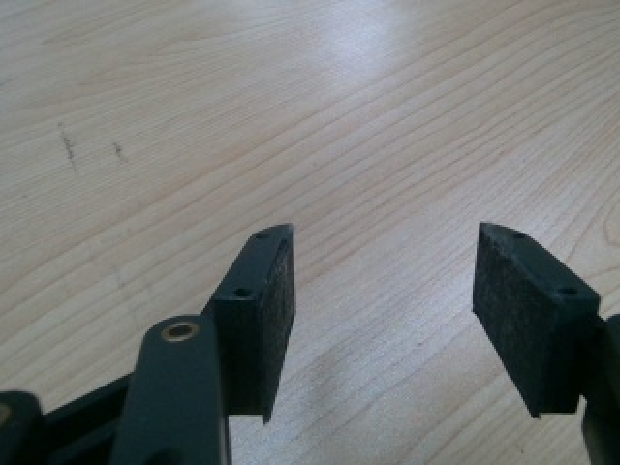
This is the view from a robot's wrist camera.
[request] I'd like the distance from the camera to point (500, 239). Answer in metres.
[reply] 0.087
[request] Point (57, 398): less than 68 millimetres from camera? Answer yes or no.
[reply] No
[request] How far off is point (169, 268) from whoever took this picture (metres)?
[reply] 0.172
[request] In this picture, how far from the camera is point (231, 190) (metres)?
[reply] 0.190
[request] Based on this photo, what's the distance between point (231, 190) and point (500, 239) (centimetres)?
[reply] 12.9
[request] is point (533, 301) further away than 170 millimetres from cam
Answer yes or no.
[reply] No
